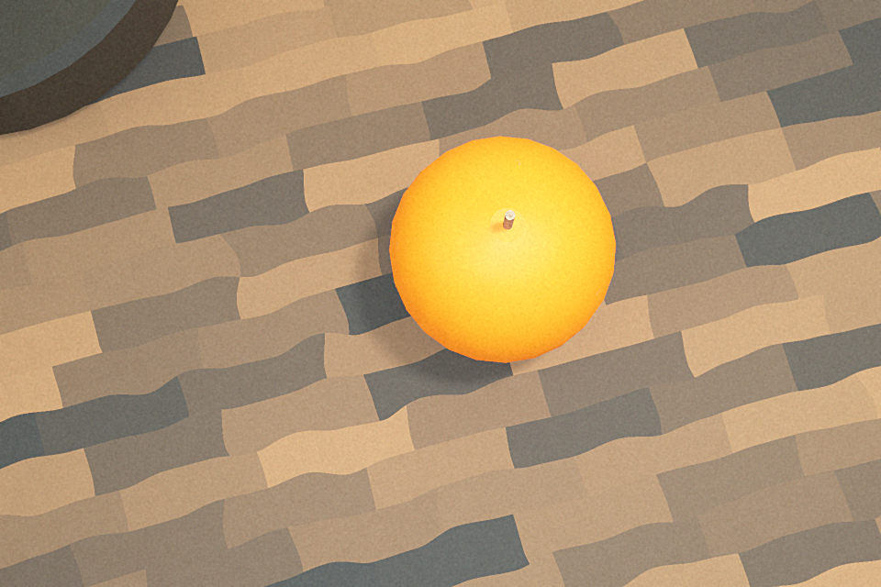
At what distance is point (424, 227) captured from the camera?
29.3 cm

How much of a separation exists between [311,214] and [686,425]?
0.130 m

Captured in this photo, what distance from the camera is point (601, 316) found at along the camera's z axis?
340 millimetres

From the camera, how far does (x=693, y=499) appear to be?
330 millimetres

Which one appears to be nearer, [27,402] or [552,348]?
[552,348]

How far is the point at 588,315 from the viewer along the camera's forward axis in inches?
11.96

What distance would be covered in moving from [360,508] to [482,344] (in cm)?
6.8

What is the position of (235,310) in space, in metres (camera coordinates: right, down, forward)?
(-0.062, 0.005, 0.341)

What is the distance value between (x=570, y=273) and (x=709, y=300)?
0.071 meters

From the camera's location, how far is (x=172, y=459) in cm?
33.3

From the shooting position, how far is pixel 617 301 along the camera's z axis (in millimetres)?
341

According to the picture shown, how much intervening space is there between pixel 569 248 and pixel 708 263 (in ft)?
0.238

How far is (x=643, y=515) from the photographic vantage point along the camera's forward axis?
33.0 cm

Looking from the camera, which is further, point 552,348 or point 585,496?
point 585,496

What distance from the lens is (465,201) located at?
0.289 m

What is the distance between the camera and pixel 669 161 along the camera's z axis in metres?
0.349

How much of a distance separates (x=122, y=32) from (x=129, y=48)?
1.0 cm

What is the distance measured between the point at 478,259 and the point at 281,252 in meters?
0.082

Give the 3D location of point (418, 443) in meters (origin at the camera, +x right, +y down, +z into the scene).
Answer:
(-0.007, 0.044, 0.333)

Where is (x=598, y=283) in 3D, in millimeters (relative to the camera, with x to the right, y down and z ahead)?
(42, -3, 298)
